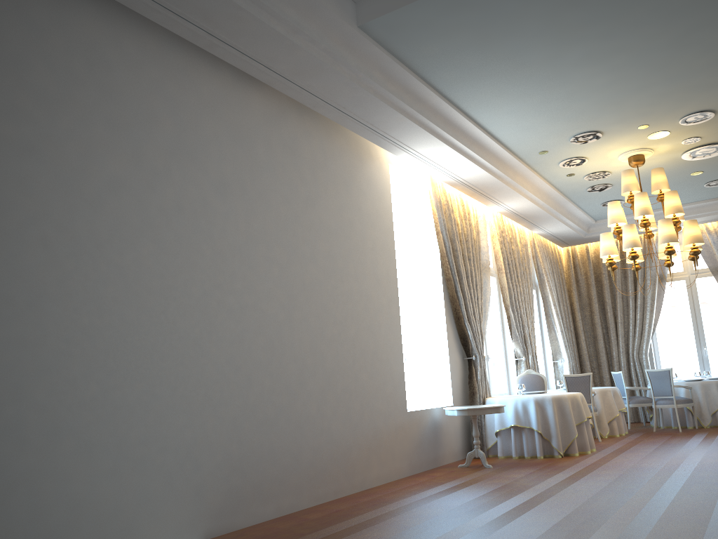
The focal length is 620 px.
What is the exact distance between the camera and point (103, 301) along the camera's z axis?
4.44 metres

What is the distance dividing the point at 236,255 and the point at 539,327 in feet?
31.1

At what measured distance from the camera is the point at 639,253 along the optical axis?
9.68 meters

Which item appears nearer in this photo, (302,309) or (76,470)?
(76,470)

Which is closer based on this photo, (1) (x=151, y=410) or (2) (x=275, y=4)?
(1) (x=151, y=410)

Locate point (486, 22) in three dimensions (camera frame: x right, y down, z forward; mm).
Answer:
(1177, -2273, 5719)

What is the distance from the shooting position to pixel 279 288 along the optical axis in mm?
6095

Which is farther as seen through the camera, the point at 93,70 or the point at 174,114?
the point at 174,114

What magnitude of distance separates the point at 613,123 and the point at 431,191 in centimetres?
263

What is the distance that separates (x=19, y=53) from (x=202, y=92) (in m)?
1.67

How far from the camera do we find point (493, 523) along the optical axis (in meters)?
4.81

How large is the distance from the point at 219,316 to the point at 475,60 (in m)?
3.65

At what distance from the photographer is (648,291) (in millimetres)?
13523

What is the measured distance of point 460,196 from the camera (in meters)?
10.2

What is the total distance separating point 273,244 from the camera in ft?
20.1

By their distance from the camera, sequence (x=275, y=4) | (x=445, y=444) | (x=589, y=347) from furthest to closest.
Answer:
(x=589, y=347) → (x=445, y=444) → (x=275, y=4)

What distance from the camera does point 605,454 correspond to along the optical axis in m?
8.49

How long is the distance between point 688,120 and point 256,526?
733 cm

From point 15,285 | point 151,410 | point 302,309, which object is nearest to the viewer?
point 15,285

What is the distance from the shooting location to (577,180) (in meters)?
10.5

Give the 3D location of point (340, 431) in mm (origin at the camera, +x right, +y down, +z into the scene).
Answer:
(-196, 1716, 6574)

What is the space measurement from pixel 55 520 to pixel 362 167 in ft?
17.1

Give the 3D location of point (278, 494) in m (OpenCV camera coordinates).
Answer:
(-0.73, 2.04, 5.64)
